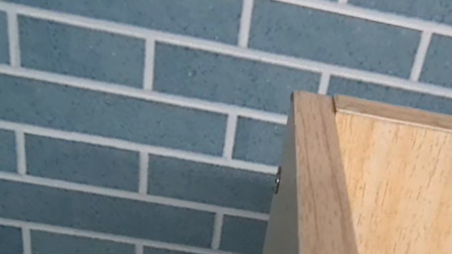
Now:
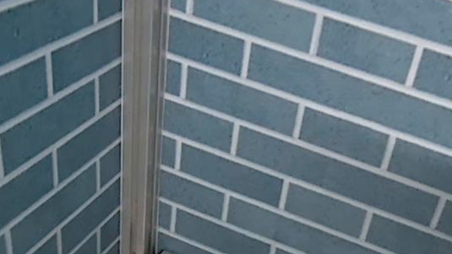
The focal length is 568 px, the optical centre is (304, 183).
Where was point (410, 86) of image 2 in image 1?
[149, 89]
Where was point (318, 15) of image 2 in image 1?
[10, 14]
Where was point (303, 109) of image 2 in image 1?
[23, 136]
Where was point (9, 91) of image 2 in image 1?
out of view
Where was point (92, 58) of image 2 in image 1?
out of view
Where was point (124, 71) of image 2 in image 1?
out of view
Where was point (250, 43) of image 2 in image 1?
out of view
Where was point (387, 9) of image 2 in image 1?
out of view
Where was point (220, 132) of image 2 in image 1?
out of view
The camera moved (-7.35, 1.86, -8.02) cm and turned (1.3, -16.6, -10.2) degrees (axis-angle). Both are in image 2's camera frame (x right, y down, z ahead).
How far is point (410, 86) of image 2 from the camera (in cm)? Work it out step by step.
Match in image 1: (149, 89)
Lens distortion: small, but non-square pixels can throw off triangulation
Depth by eye: about 51.2 cm
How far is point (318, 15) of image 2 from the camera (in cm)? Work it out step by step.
Match in image 1: (10, 14)
Lens distortion: small, but non-square pixels can throw off triangulation
Depth by eye: about 50.9 cm
